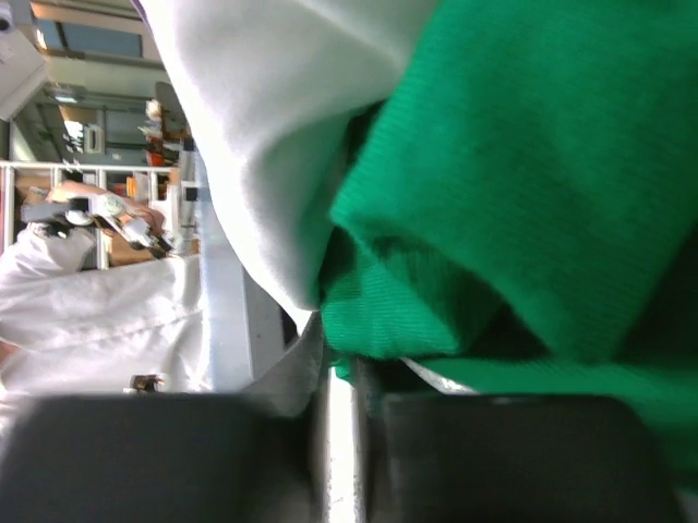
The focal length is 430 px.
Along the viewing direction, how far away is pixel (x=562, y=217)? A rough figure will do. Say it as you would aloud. six centimetres
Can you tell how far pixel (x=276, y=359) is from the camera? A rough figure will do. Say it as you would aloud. ten centimetres
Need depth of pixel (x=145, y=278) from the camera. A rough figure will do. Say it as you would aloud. one hundred seventeen centimetres
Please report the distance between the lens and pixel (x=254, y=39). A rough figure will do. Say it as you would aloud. eight centimetres
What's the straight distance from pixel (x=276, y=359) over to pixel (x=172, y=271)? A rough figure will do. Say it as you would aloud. one hundred twenty-one centimetres
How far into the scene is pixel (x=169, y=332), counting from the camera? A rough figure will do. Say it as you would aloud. one hundred sixteen centimetres
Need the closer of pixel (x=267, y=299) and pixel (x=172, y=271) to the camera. pixel (x=267, y=299)
